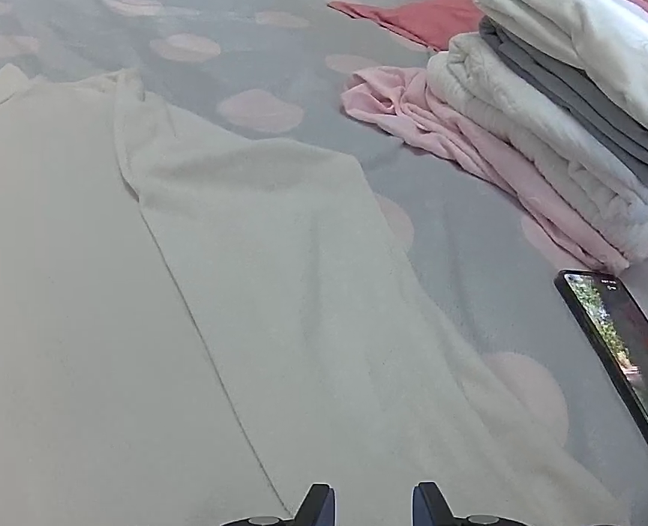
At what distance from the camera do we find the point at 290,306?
0.28 meters

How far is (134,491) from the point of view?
193mm

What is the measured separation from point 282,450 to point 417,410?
69 millimetres

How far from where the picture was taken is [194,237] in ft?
0.98

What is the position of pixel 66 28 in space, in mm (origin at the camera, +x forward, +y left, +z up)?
(512, 272, 257)

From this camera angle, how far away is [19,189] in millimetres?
300

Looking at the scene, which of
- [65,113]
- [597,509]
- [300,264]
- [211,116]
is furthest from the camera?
[211,116]

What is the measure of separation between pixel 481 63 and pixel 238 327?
292 millimetres

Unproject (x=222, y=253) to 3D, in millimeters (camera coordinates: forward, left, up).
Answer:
(295, 54, 6)

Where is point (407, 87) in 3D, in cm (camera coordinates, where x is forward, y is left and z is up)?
(49.7, -7.3, 16.4)

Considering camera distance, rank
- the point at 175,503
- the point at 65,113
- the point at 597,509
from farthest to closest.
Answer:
the point at 65,113
the point at 597,509
the point at 175,503

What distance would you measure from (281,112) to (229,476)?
1.050 feet

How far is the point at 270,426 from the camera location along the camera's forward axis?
0.750 feet

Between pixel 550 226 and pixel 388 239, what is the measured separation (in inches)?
6.70

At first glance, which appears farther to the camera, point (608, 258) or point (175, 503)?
point (608, 258)

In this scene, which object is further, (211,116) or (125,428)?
(211,116)

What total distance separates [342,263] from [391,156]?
0.16 metres

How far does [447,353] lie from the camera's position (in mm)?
287

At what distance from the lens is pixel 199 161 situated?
339mm

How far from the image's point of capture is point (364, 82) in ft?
1.59

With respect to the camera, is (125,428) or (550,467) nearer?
(125,428)

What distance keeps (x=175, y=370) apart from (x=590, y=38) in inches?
12.88

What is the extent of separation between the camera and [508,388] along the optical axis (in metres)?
0.29
